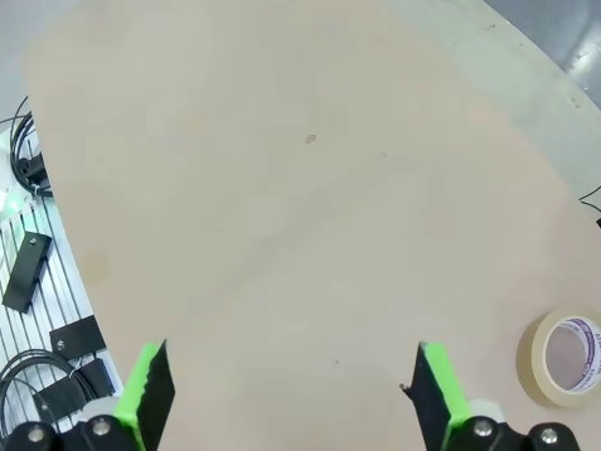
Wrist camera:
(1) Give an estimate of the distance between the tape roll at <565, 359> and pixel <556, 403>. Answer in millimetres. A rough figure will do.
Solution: That's roughly 49 mm.
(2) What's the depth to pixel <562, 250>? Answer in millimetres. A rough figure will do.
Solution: 481 mm.
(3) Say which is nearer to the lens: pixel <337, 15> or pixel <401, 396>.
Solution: Pixel <401, 396>, it seems.
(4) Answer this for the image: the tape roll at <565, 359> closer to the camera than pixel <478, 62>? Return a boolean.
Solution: True
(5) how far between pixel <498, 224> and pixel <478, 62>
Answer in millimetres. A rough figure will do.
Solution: Just about 1407 mm.
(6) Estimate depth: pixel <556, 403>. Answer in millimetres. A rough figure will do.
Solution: Close to 382 mm.
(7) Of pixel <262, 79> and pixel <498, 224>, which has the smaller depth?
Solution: That would be pixel <498, 224>.
